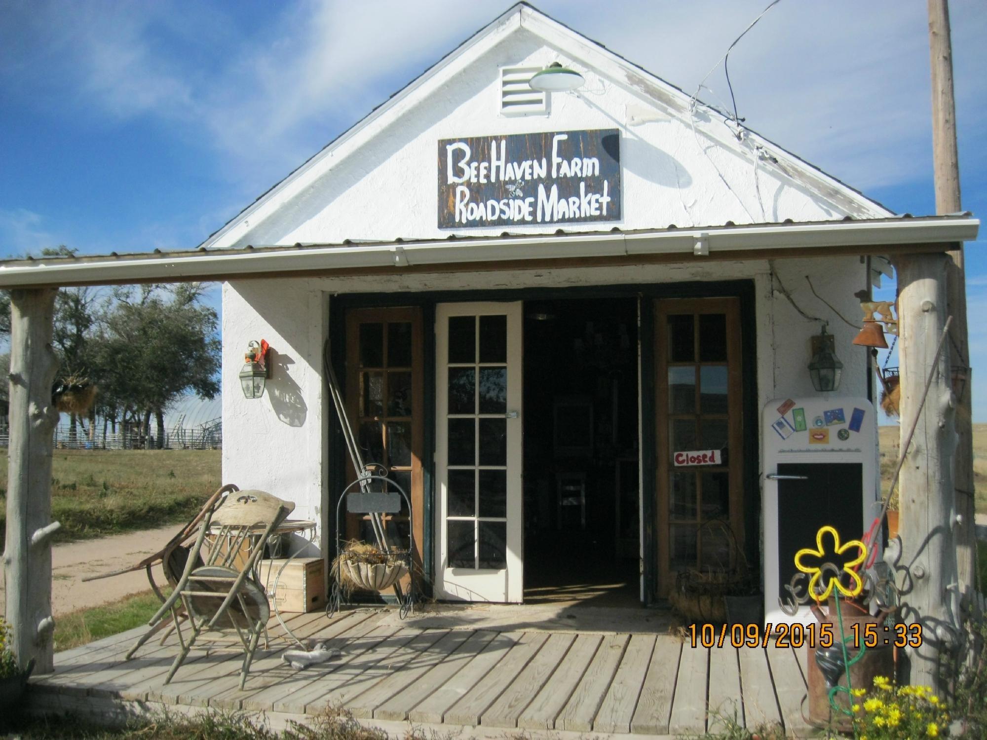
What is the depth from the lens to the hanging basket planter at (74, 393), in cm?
515.6
